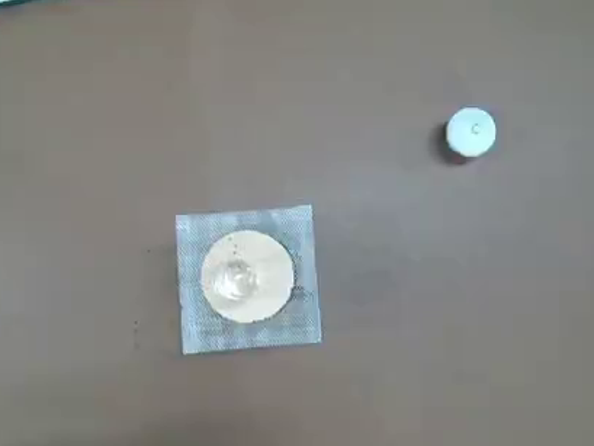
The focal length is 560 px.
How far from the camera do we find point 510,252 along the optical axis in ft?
2.098

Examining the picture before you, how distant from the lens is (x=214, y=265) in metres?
0.502

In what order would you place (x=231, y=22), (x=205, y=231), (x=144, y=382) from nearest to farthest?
(x=205, y=231) → (x=144, y=382) → (x=231, y=22)

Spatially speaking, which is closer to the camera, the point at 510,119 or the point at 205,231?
the point at 205,231

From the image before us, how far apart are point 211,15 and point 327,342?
39.5 centimetres

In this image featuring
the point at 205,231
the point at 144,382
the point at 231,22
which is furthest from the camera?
the point at 231,22

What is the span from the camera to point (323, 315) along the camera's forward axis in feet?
2.062

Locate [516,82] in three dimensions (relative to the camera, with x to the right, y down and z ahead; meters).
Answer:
(0.243, -0.156, 0.657)

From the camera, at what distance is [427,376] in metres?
0.625

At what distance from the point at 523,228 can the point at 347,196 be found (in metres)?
0.198

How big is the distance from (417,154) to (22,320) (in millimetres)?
488

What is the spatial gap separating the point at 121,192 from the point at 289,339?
0.273 m

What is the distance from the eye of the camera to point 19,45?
65.0 cm

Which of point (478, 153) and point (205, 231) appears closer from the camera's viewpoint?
point (205, 231)

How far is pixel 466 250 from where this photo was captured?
0.639m

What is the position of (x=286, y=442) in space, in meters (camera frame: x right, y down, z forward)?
(-0.011, 0.246, 0.614)

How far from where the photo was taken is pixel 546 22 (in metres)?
0.664

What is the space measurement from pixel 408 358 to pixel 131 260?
33.1 centimetres

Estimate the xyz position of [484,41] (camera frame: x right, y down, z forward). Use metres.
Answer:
(0.208, -0.202, 0.661)

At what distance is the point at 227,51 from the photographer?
65.4cm

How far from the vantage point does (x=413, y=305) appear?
0.632m

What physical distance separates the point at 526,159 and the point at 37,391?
0.613 meters

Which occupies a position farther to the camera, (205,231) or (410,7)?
(410,7)
